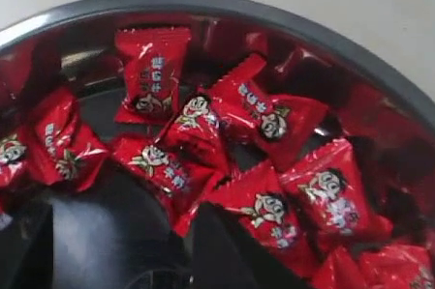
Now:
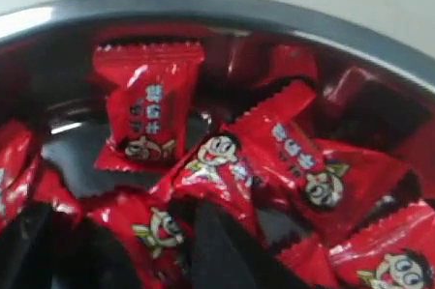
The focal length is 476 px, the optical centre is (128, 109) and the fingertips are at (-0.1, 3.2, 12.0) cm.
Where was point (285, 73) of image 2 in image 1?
[246, 49]
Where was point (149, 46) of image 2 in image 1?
[154, 30]
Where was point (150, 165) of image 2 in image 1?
[154, 117]
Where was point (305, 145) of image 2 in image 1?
[260, 96]
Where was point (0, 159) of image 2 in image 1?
[51, 116]
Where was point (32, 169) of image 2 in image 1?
[73, 123]
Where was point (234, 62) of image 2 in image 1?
[210, 41]
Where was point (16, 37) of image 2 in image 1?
[54, 27]
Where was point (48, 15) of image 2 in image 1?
[77, 10]
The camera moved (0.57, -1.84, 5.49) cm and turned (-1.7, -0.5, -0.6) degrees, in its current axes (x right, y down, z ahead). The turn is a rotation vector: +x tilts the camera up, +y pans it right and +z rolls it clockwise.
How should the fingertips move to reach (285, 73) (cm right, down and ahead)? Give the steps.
Same point in image 1: (246, 49)
Lens distortion: small
Without the rotation = (246, 49) rotated by (1.7, 0.5, 0.6) degrees = (252, 36)
Parallax in y = 36 − 73 = -37 px
Pixels from centre = 36 − 109 = -73 px
Depth = (focal length × move down − pixels from centre × move ahead) ÷ parallax = (476 × (-1.84) − (-73) × 5.49) ÷ (-37) = (-875.84 − (-400.77)) ÷ (-37) = -475.07 ÷ (-37) = 12.8 cm
Right of the camera = (x − centre x) × depth ÷ focal length = (285 − 128) × 12.8 ÷ 476 = 4.2 cm
Down from the camera = (y − centre y) × depth ÷ focal length = (73 − 109) × 12.8 ÷ 476 = -1.0 cm
Offset = (right, down, depth) − fingertips = (4.2, -1.0, 12.8) − (-0.1, 3.2, 12.0) = (4.3, -4.2, 0.8) cm
If I closed now, would that point be between the fingertips? no
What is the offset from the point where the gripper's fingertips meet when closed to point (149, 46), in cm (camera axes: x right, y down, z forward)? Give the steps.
Same point in image 1: (154, 30)
Lens distortion: small
Without the rotation = (154, 30) rotated by (1.7, 0.5, 0.6) degrees = (159, 16)
Parallax in y = 16 − 46 = -30 px
Pixels from centre = 16 − 109 = -93 px
Depth = (focal length × move down − pixels from centre × move ahead) ÷ parallax = (476 × (-1.84) − (-93) × 5.49) ÷ (-30) = (-875.84 − (-510.57)) ÷ (-30) = -365.27 ÷ (-30) = 12.2 cm
Right of the camera = (x − centre x) × depth ÷ focal length = (149 − 128) × 12.2 ÷ 476 = 0.5 cm
Down from the camera = (y − centre y) × depth ÷ focal length = (46 − 109) × 12.2 ÷ 476 = -1.6 cm
Offset = (right, down, depth) − fingertips = (0.5, -1.6, 12.2) − (-0.1, 3.2, 12.0) = (0.6, -4.8, 0.2) cm
If I closed now, would that point be between the fingertips? no
